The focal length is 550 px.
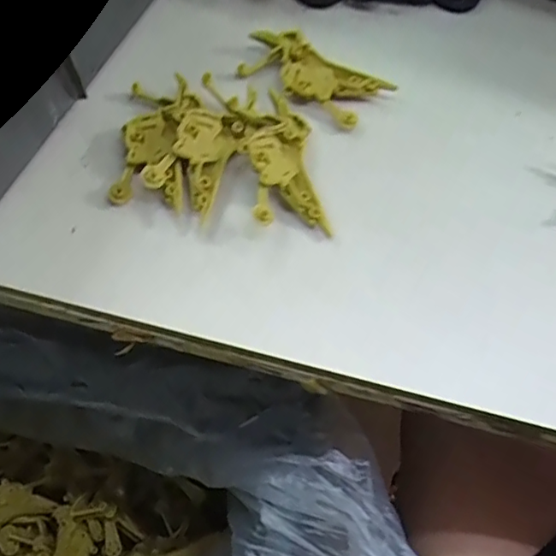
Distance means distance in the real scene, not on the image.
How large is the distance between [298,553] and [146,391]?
150 millimetres

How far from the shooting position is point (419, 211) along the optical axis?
0.42 metres

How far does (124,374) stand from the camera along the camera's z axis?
0.40 meters

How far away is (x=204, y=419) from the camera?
1.308 feet

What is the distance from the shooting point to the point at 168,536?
1.879 ft

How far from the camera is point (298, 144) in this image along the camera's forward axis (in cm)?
35.5

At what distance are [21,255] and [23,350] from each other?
3.40 inches

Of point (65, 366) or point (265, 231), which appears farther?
point (65, 366)

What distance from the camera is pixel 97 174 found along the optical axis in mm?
347

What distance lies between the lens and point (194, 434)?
0.40 metres

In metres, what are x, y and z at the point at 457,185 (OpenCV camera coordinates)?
(0.127, -0.066, 0.393)

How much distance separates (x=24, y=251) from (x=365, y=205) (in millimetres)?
255

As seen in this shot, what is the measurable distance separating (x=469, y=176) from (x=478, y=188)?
1.1cm

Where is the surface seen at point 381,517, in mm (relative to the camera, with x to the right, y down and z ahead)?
(65, 150, 347)

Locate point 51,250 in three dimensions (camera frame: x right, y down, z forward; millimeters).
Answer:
(-138, -17, 337)

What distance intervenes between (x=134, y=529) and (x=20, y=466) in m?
0.14

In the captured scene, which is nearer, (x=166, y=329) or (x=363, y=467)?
(x=166, y=329)

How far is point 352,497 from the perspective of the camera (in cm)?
34.8

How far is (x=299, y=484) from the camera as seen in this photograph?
0.36m

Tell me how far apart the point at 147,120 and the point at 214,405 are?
200 millimetres

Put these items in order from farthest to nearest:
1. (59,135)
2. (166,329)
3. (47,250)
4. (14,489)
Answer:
(14,489)
(59,135)
(47,250)
(166,329)

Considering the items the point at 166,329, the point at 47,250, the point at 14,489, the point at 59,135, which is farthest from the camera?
the point at 14,489

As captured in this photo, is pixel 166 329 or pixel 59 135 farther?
pixel 59 135
